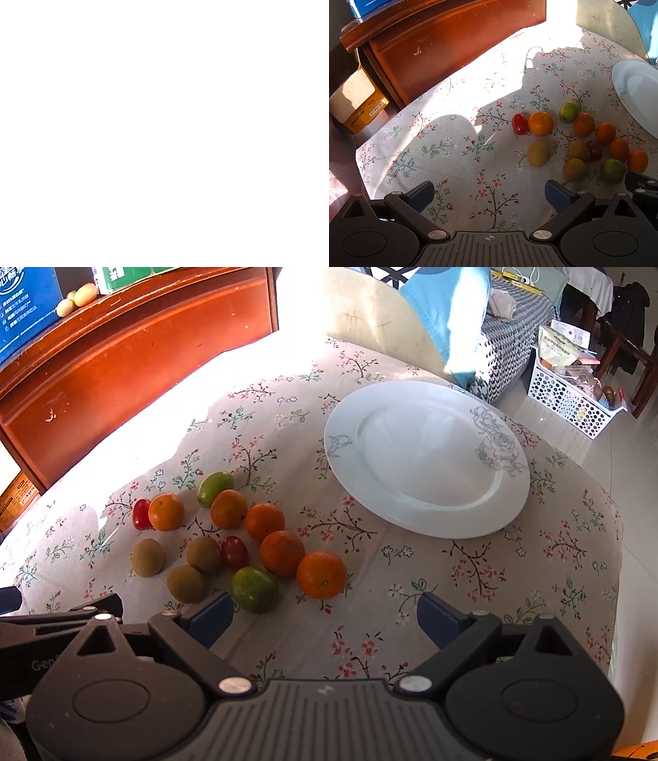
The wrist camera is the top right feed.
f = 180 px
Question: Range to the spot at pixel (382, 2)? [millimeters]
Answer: 213 mm

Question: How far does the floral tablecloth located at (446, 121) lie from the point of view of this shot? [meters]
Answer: 0.260 m

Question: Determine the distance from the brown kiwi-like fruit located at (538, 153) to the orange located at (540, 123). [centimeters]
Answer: 4.1 cm

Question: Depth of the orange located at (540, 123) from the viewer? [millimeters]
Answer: 216 mm

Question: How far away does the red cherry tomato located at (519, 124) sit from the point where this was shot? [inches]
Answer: 8.9 in

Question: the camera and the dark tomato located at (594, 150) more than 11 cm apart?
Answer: yep

